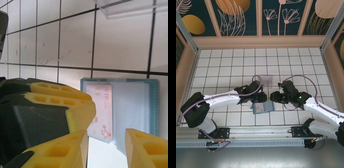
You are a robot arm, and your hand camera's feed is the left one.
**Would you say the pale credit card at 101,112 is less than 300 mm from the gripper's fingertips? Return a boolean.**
true

